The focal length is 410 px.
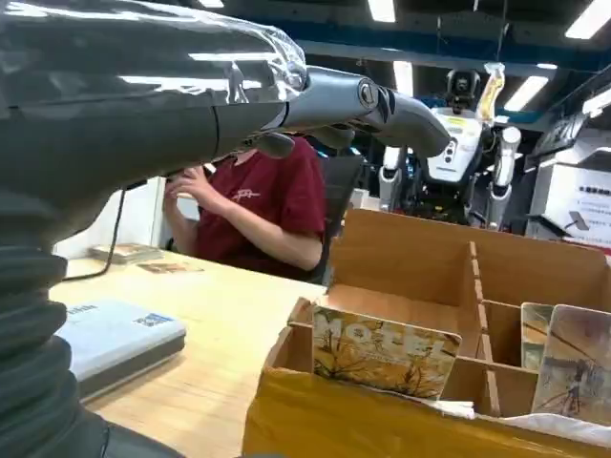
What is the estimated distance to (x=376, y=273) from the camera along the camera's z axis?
0.31 metres

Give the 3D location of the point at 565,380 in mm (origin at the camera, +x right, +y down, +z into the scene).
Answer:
(117, 68, 173)

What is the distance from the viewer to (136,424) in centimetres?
24.1

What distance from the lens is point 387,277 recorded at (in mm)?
308

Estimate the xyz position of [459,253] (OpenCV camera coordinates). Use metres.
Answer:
(0.115, 0.018, 0.294)

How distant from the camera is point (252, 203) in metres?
0.96

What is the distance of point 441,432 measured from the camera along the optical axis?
15.9 centimetres

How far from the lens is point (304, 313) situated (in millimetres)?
222

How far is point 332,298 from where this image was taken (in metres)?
0.30

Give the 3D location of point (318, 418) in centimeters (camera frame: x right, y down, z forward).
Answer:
(0.6, 8.0, 17.2)

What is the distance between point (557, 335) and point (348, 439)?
10.3cm

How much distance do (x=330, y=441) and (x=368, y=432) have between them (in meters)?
0.02

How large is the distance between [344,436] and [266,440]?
0.04 meters

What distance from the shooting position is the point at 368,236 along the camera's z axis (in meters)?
0.31

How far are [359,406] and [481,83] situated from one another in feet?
6.96

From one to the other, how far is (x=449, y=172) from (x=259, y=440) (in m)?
1.89

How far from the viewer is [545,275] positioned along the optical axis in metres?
0.28
